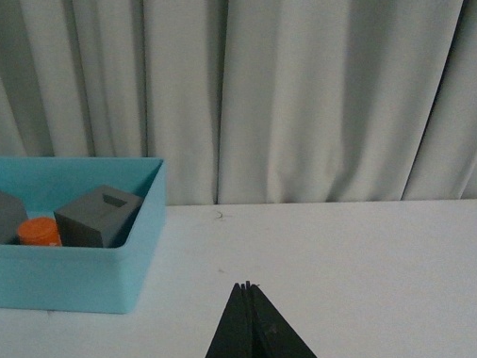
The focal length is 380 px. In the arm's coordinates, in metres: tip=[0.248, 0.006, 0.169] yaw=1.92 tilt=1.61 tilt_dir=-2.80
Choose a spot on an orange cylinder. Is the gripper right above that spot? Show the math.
Orange cylinder: pixel (37, 231)
Spot straight below the gripper: below the picture
Gap right in the picture ≈ -0.214 m
Gap up in the picture ≈ 0.317 m
Picture right, in the arm's axes = (cos(yaw), sin(yaw)) = (cos(1.92), sin(1.92)) = (-0.342, 0.940)
Picture up, in the arm's axes = (-sin(yaw), cos(yaw)) = (-0.940, -0.342)
Move = gap right × picture right + gap up × picture up = -0.214 × (-0.342, 0.940) + 0.317 × (-0.940, -0.342) = (-0.225, -0.310) m
Target = tip + move = (0.248, 0.006) + (-0.225, -0.310) = (0.023, -0.304) m
Distance to move = √((-0.225)² + (-0.310)²) = 0.383 m
Lined up (within 0.02 m)? 0.383 ≥ 0.02, so no
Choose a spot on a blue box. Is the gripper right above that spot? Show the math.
Blue box: pixel (96, 283)
Spot straight below the gripper: below the picture
Gap right in the picture ≈ -0.126 m
Gap up in the picture ≈ 0.246 m
Picture right, in the arm's axes = (cos(yaw), sin(yaw)) = (cos(1.92), sin(1.92)) = (-0.342, 0.940)
Picture up, in the arm's axes = (-sin(yaw), cos(yaw)) = (-0.940, -0.342)
Move = gap right × picture right + gap up × picture up = -0.126 × (-0.342, 0.940) + 0.246 × (-0.940, -0.342) = (-0.188, -0.203) m
Target = tip + move = (0.248, 0.006) + (-0.188, -0.203) = (0.060, -0.197) m
Distance to move = √((-0.188)² + (-0.203)²) = 0.277 m
Lined up (within 0.02 m)? 0.277 ≥ 0.02, so no
